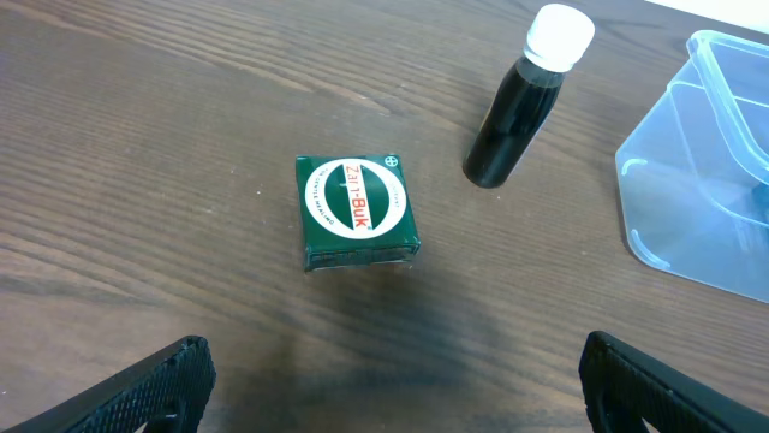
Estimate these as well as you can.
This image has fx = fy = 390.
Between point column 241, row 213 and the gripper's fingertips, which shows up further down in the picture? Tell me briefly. The gripper's fingertips are further down in the picture.
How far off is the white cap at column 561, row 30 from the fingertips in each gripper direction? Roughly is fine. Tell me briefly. That's 88 millimeters right, 71 millimeters up and 144 millimeters forward.
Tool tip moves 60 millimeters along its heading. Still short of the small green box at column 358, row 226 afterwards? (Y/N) Y.
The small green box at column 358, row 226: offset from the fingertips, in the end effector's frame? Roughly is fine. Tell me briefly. Go 14 millimeters left, 23 millimeters down and 112 millimeters forward.
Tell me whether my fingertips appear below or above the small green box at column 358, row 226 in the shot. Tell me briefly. In the shot, the fingertips are below the small green box at column 358, row 226.
